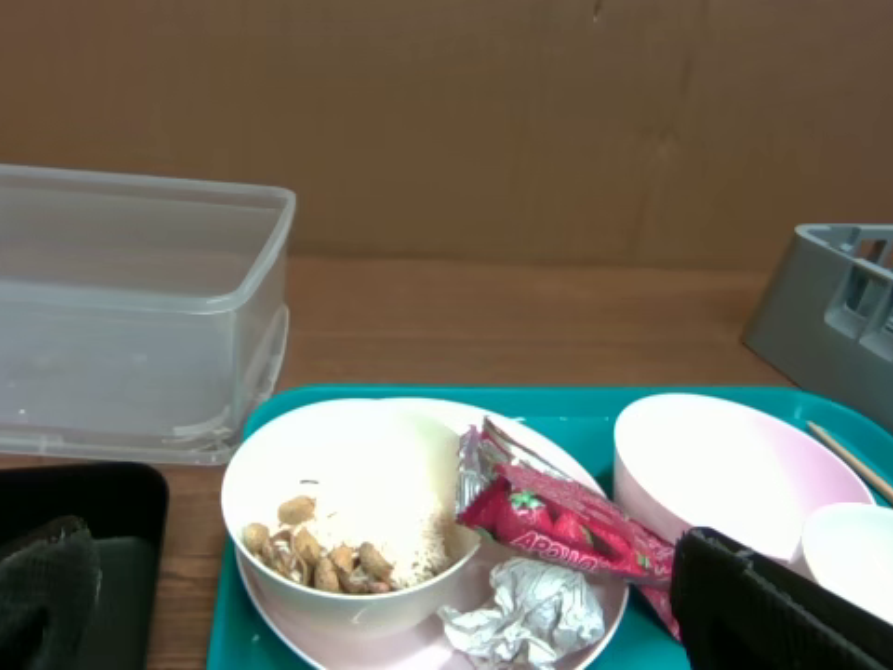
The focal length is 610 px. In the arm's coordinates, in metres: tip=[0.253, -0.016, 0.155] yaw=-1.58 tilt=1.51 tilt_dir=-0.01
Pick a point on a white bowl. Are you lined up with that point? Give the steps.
White bowl: pixel (879, 555)
Where the gripper would land, going straight down: below the image
Gap right in the image ≈ 0.181 m
Gap up in the image ≈ 0.079 m
Image right, in the arm's axes = (cos(yaw), sin(yaw)) = (cos(-1.58), sin(-1.58)) = (-0.009, -1.000)
Image up, in the arm's axes = (-sin(yaw), cos(yaw)) = (1.000, -0.009)
Move = gap right · image right + gap up · image up = 0.181 · (-0.009, -1.000) + 0.079 · (1.000, -0.009) = (0.077, -0.182) m
Goal = tip + move = (0.253, -0.016) + (0.077, -0.182) = (0.330, -0.198) m
Length of the move = √(0.077² + (-0.182)²) = 0.198 m
Lined up (within 0.02 m)? 0.198 ≥ 0.02, so no
